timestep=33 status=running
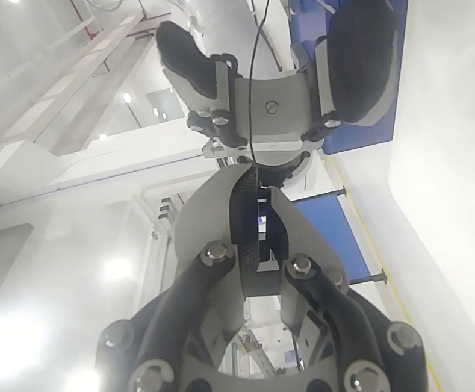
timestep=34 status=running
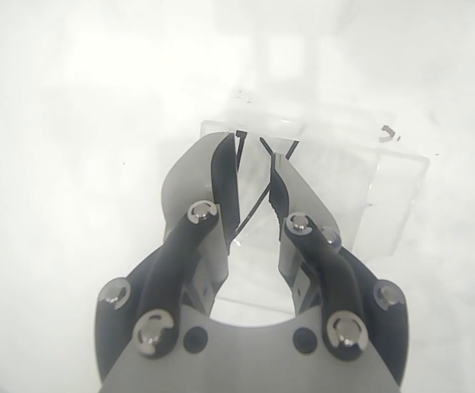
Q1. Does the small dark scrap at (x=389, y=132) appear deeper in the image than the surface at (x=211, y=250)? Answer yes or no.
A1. Yes.

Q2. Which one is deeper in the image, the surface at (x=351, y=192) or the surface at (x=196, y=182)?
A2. surface at (x=351, y=192)

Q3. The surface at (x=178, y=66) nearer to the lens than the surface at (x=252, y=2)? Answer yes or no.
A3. No.

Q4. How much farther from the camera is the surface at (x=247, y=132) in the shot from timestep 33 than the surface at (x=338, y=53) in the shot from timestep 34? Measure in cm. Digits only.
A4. 6

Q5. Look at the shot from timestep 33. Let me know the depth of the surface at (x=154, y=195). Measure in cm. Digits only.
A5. 552

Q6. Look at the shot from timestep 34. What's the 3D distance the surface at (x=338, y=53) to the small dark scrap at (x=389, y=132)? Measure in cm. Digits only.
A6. 5

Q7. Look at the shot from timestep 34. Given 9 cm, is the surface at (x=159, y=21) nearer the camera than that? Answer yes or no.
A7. No.

